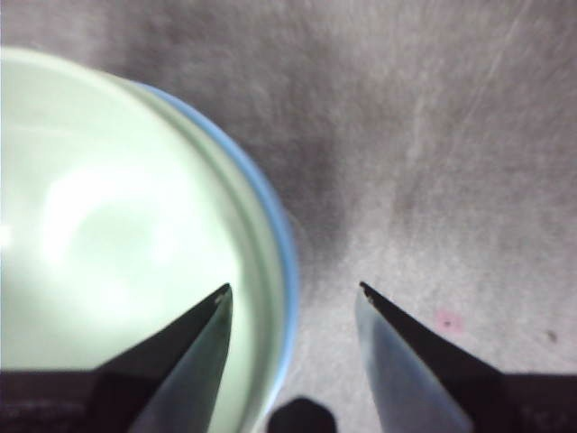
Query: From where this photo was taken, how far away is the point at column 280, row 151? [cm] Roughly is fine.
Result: Depth: 18 centimeters.
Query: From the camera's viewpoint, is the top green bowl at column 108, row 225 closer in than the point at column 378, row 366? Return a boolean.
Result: False
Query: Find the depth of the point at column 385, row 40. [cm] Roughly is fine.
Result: About 16 centimeters.
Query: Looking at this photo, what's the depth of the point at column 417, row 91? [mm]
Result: That's 159 millimeters.
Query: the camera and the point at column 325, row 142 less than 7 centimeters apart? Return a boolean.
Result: False
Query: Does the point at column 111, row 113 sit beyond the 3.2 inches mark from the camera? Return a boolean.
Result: True
